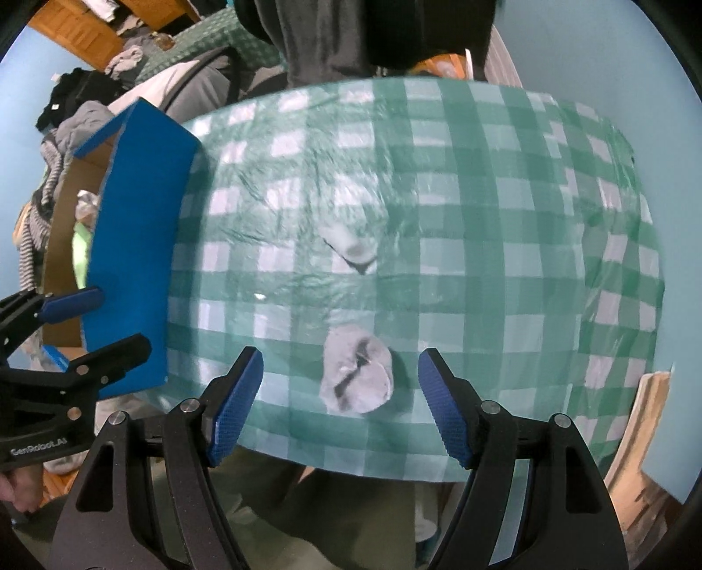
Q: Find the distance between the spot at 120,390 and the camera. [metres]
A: 0.186 metres from the camera.
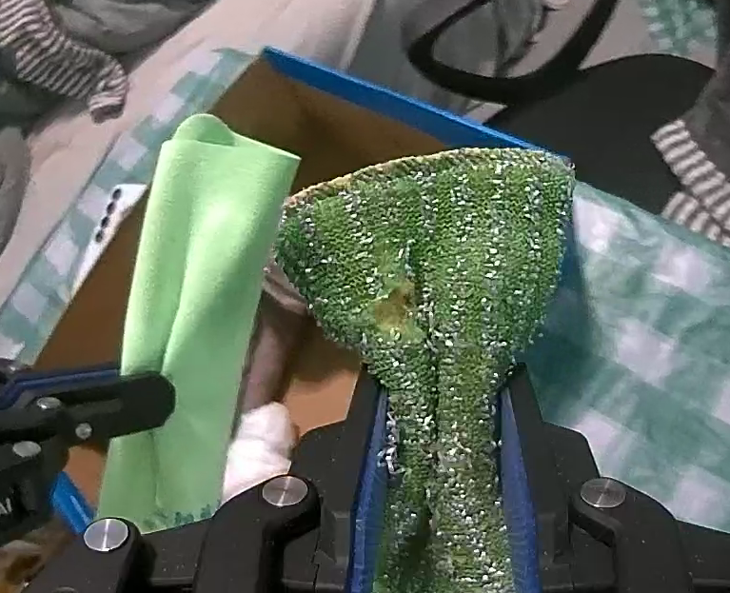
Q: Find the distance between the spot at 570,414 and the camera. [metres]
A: 0.318 metres from the camera.
